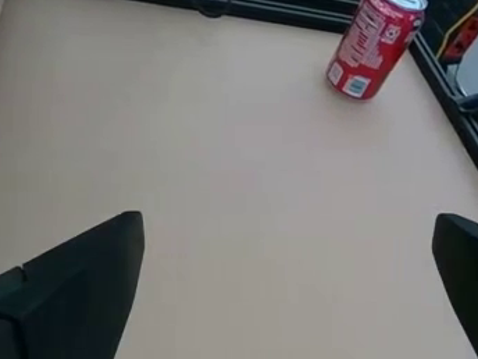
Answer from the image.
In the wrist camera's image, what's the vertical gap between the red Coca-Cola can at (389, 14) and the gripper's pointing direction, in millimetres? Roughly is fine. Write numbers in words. up by thirty-four millimetres
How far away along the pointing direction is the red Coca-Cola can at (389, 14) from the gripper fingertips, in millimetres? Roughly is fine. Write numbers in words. three hundred sixty-four millimetres
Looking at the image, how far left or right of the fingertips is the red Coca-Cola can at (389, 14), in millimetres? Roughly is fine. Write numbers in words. right by one hundred twenty-eight millimetres
